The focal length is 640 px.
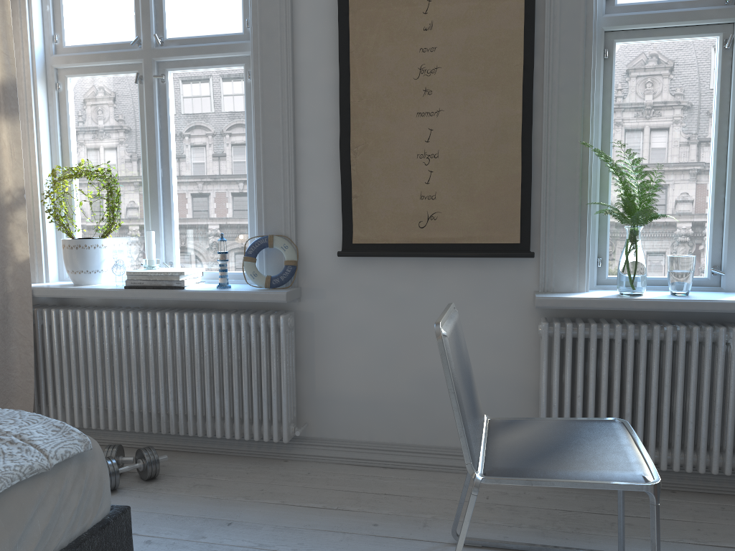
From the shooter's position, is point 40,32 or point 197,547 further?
point 40,32

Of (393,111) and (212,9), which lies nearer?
(393,111)

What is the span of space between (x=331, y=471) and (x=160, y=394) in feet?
2.68

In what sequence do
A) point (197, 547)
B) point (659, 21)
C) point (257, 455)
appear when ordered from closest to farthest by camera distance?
point (197, 547)
point (659, 21)
point (257, 455)

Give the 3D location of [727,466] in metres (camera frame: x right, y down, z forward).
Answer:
(1.30, 0.65, 2.30)

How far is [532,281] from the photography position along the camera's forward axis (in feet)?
8.26

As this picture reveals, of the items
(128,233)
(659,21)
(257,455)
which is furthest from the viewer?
(128,233)

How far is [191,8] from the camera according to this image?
2830 mm

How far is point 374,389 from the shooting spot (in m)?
2.71

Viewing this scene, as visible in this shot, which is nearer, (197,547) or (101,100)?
(197,547)

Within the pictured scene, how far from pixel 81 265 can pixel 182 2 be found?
125 centimetres

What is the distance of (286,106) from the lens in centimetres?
264

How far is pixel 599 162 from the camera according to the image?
249 centimetres

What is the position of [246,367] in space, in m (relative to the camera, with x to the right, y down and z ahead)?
(-0.51, 0.34, 2.67)

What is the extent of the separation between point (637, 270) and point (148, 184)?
2116 mm

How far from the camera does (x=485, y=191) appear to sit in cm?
248

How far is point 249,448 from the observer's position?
9.25ft

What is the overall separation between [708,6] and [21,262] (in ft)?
9.72

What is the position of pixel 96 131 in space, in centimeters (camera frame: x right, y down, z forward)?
(-128, -73, 300)

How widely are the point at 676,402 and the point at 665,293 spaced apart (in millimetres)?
412

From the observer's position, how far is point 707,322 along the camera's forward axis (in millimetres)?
2394

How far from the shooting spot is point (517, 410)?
8.48 ft

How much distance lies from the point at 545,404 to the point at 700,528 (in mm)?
636
